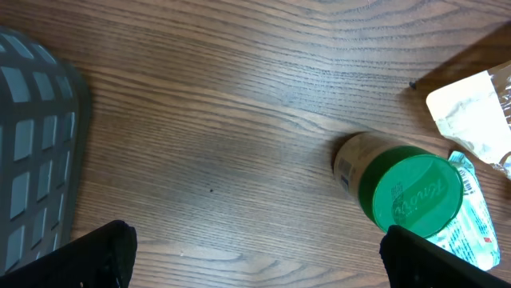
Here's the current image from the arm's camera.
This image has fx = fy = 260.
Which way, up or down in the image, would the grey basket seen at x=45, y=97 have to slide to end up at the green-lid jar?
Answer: down
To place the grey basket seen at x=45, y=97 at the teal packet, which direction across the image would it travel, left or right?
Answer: right
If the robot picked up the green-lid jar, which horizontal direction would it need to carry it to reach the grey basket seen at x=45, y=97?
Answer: left
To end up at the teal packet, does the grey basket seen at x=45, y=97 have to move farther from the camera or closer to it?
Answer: farther
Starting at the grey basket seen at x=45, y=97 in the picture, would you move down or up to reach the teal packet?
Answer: down
